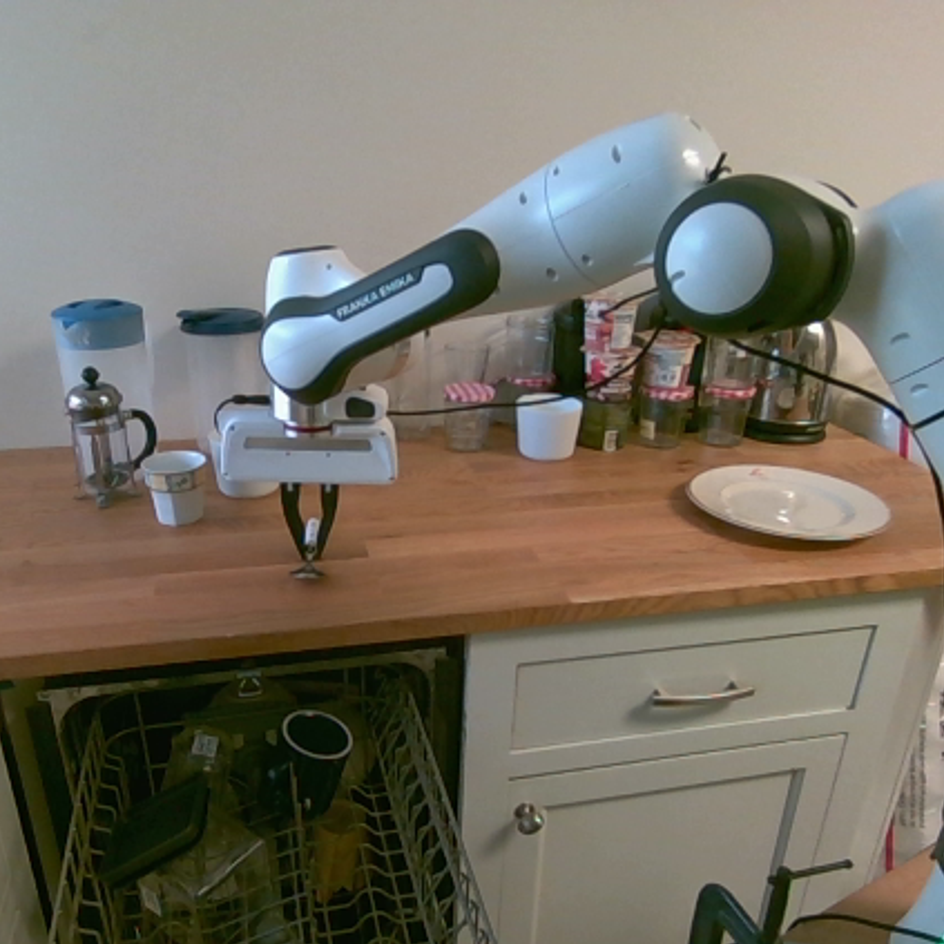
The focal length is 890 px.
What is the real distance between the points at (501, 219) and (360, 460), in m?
0.353
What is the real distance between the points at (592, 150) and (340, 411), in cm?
38.4
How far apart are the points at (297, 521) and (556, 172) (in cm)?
49.6
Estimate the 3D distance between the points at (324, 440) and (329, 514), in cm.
9.1
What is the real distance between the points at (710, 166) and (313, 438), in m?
0.496
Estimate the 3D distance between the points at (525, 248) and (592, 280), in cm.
5.9
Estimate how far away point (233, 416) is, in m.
0.987
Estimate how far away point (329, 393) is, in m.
0.821
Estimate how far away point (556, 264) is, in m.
0.704
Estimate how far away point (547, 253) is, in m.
0.701
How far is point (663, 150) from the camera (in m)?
0.633
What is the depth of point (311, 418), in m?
0.954
